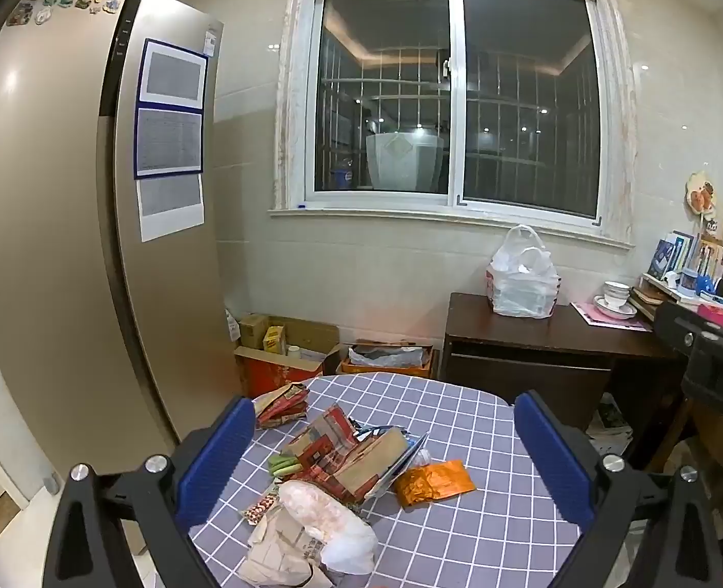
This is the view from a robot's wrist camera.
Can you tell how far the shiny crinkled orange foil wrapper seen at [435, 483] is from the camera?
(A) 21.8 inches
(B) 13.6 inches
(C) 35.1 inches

(B) 13.6 inches

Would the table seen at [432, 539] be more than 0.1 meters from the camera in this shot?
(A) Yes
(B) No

(A) Yes

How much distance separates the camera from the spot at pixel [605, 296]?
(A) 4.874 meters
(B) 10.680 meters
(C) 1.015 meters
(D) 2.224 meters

(C) 1.015 meters

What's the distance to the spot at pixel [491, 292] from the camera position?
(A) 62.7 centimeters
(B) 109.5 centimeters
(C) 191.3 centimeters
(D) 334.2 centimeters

(B) 109.5 centimeters

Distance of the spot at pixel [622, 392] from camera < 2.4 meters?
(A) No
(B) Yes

(B) Yes

